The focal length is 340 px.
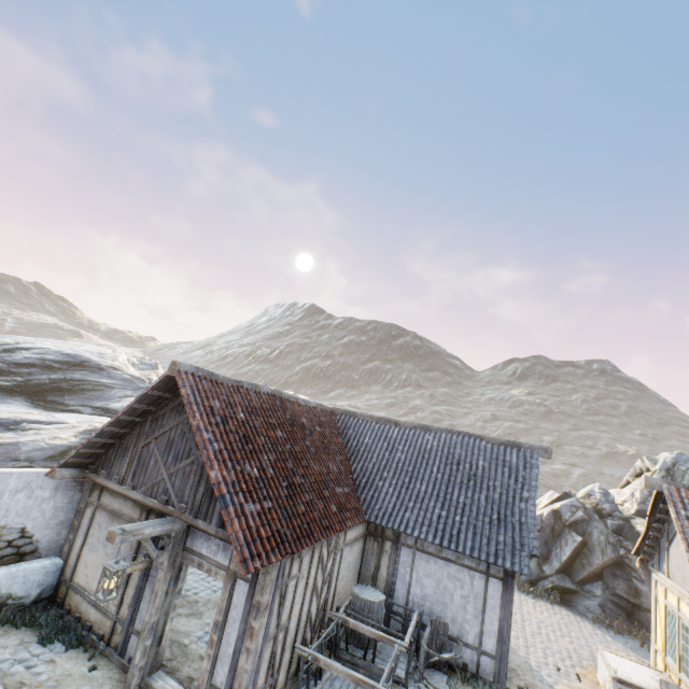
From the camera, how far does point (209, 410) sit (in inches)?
289

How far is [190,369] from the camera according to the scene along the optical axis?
7621 millimetres

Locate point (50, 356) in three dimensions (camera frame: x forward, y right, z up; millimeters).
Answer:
(20125, -17201, -723)

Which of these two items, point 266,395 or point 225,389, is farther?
point 266,395

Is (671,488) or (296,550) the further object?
(671,488)

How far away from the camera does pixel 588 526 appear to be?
1641 cm

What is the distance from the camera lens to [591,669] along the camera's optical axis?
10367 mm

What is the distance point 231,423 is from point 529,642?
1208 cm

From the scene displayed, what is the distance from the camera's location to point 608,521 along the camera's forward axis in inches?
632

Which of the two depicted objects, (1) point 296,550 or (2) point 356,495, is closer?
(1) point 296,550

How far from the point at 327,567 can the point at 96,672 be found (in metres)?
4.78

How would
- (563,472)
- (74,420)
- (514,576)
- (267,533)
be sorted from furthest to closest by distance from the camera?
(563,472) > (74,420) > (514,576) > (267,533)

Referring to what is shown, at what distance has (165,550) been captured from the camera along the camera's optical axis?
22.5 ft

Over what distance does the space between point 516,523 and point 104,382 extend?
22.4 m

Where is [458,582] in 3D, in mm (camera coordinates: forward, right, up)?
(9492, 3129, -6570)

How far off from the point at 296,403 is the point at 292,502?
13.9 feet

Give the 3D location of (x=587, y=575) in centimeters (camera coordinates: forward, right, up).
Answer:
(1519, 1070, -1018)

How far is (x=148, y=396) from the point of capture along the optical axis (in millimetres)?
7645

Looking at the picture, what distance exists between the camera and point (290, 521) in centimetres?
712

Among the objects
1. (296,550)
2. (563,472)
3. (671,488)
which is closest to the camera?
(296,550)

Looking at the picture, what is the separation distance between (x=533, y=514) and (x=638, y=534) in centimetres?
1042

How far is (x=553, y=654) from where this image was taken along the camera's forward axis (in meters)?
10.8

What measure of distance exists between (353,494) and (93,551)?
661cm
